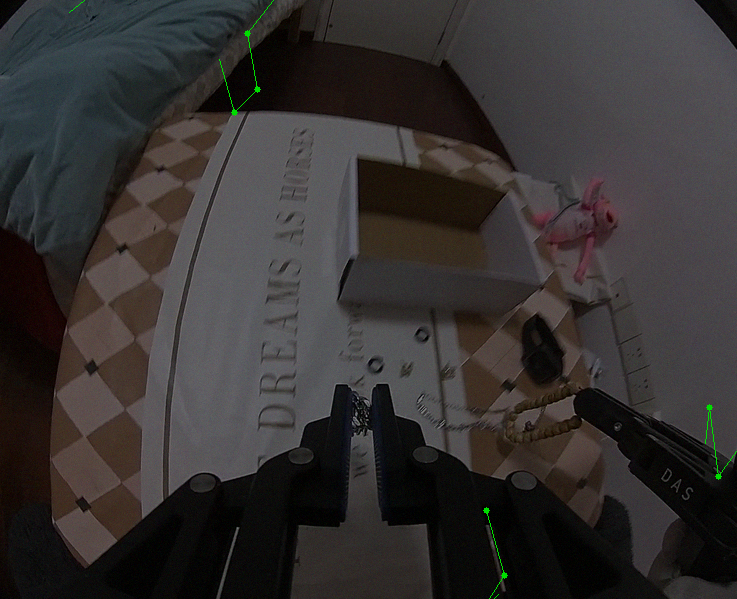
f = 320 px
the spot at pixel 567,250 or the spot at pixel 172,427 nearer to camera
the spot at pixel 172,427

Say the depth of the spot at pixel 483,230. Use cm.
35.1 cm

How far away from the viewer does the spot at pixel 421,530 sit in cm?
20.1 cm

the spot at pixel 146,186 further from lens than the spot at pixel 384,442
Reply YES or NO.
YES

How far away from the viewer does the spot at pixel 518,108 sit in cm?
113.1 cm

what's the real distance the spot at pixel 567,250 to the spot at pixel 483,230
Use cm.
66.4 cm

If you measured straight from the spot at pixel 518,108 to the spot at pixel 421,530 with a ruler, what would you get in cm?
153.9 cm

